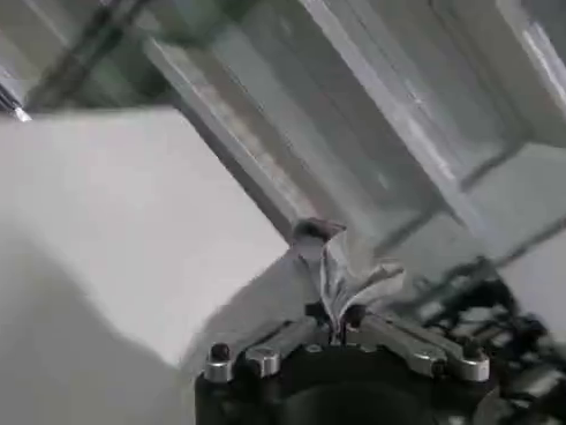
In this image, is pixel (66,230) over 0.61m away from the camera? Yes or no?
no
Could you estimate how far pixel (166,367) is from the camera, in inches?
Roughly 12.8in.
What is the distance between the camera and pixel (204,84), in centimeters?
Roughly 104.5cm from the viewpoint.
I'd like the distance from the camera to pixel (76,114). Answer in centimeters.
That's 43.4cm.
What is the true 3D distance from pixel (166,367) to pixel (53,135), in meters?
Roughly 0.247m in a straight line.
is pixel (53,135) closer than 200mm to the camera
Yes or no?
no
